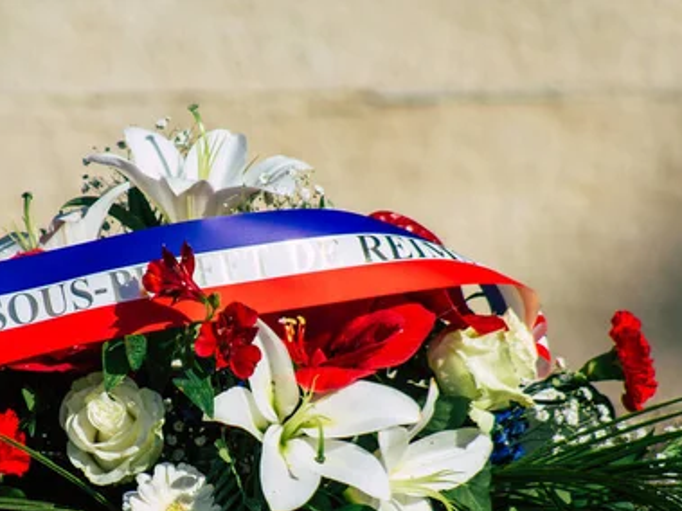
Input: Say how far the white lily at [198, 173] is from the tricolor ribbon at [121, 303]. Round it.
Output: approximately 20 cm
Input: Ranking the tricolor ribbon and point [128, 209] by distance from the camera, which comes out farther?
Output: point [128, 209]
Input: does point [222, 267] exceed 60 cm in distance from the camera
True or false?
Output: true
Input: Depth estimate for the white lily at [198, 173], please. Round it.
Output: approximately 153 cm
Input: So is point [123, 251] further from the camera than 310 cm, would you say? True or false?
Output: false
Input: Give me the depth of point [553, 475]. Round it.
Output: approximately 140 cm
